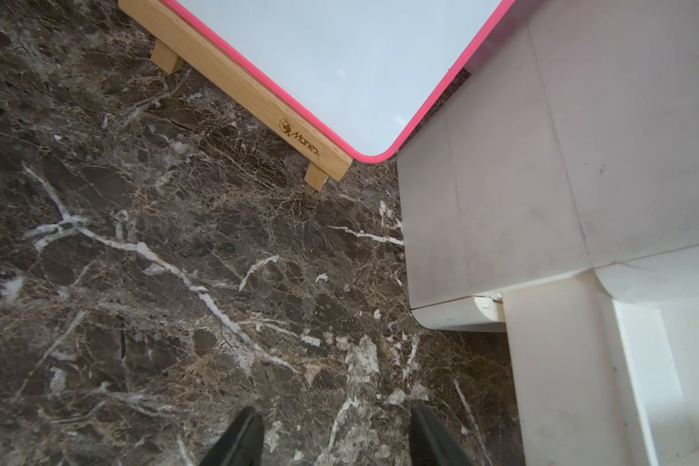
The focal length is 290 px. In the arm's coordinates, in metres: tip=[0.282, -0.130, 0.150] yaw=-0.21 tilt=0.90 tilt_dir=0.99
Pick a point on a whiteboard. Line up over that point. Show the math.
Whiteboard: at (359, 61)
Where the gripper would land: (259, 393)
Gap right in the picture: about 0.030 m
Gap up in the picture: about 0.205 m
Picture right, in the arm's axes = (cos(yaw), sin(yaw)) = (cos(-0.21), sin(-0.21)) = (0.978, -0.208)
Picture up, in the arm's axes = (-sin(yaw), cos(yaw)) = (0.208, 0.978)
Move = gap right * picture right + gap up * picture up = 0.030 * (0.978, -0.208) + 0.205 * (0.208, 0.978) = (0.072, 0.194) m
Target = tip + move = (0.282, -0.130) + (0.072, 0.194) = (0.354, 0.064) m
Distance to move = sqrt(0.072^2 + 0.194^2) = 0.207 m
Already lined up (within 0.02 m)? 0.207 >= 0.02, so no
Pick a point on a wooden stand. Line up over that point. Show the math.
Wooden stand: at (181, 44)
Where the gripper would land: (259, 393)
Gap right in the picture: about -0.085 m
Gap up in the picture: about 0.217 m
Picture right, in the arm's axes = (cos(yaw), sin(yaw)) = (cos(-0.21), sin(-0.21)) = (0.978, -0.208)
Picture up, in the arm's axes = (-sin(yaw), cos(yaw)) = (0.208, 0.978)
Move = gap right * picture right + gap up * picture up = -0.085 * (0.978, -0.208) + 0.217 * (0.208, 0.978) = (-0.038, 0.230) m
Target = tip + move = (0.282, -0.130) + (-0.038, 0.230) = (0.244, 0.100) m
Distance to move = sqrt((-0.038)^2 + 0.230^2) = 0.233 m
Already lined up (within 0.02 m)? 0.233 >= 0.02, so no
